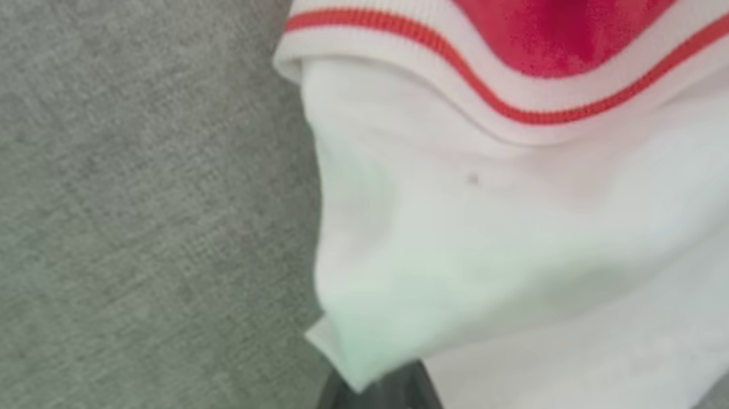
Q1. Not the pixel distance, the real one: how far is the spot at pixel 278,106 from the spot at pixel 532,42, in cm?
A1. Approximately 4.9 cm.

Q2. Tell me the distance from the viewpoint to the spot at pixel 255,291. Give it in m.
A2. Close to 0.112 m.

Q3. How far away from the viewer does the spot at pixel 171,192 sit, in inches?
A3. Maybe 4.4 in.

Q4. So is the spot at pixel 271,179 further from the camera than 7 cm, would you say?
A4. yes

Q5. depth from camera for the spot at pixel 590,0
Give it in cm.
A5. Its depth is about 13.1 cm.

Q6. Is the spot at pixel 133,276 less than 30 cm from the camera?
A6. yes

